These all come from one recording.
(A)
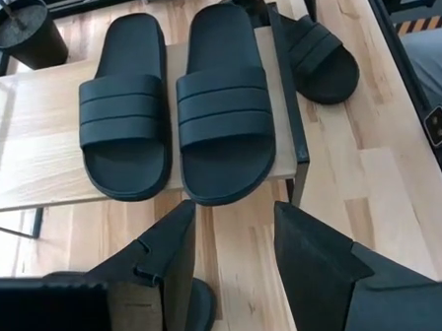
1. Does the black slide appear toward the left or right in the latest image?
Left.
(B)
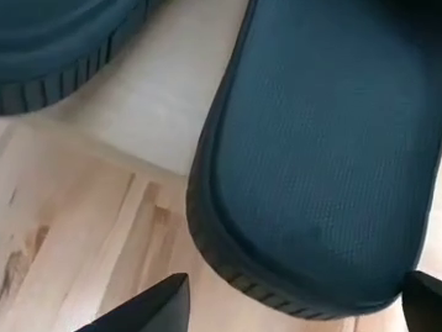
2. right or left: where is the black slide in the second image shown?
Right.
